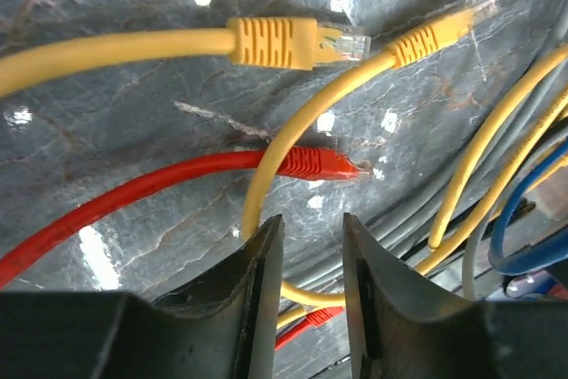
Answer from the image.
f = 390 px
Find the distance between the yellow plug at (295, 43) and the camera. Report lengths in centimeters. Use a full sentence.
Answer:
The distance from the camera to the yellow plug at (295, 43) is 10.4 cm.
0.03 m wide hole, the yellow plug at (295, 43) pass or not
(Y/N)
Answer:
Y.
